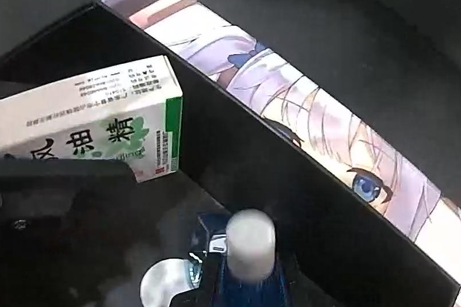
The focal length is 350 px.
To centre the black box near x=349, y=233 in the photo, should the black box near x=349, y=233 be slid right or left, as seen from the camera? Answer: Left.
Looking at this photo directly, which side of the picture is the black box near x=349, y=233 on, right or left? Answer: Right.
